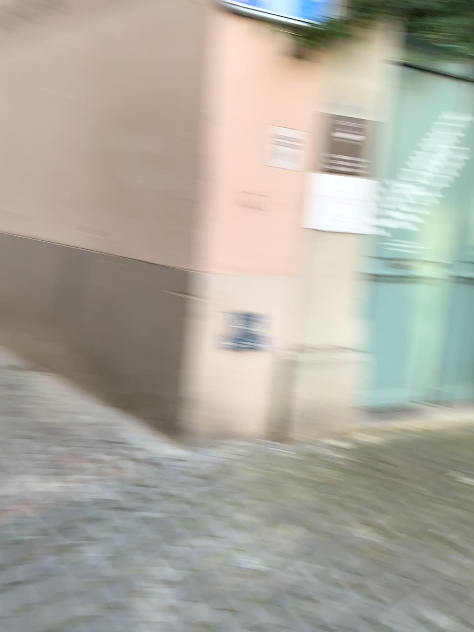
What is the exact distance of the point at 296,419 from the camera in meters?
2.83

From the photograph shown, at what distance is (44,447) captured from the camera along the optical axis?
8.38ft

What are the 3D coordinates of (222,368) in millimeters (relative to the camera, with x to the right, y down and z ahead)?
(-74, 313, 2785)

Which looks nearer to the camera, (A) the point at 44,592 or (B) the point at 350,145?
(A) the point at 44,592

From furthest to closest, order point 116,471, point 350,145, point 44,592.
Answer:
1. point 350,145
2. point 116,471
3. point 44,592

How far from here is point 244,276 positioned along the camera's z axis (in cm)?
271

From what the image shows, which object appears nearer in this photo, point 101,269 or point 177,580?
point 177,580

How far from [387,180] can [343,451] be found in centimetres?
153

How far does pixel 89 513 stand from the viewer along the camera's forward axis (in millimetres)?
2082

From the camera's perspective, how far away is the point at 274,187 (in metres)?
2.62

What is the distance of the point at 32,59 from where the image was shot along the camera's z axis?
9.58ft

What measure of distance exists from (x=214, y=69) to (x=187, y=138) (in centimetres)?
34

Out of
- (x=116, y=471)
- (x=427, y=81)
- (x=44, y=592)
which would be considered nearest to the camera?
(x=44, y=592)

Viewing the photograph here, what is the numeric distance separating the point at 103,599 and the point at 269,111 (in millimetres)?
2156

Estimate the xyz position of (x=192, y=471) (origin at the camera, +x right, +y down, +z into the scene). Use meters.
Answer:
(-0.20, 0.76, 2.45)

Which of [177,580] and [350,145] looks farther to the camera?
[350,145]

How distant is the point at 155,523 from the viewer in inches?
80.7

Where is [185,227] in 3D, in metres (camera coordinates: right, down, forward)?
(-0.25, -0.40, 2.56)

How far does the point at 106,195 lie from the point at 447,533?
2.18m

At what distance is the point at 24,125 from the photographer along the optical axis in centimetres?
302

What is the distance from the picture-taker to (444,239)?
307cm

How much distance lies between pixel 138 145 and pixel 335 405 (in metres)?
1.69

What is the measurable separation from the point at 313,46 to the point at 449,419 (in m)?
2.24
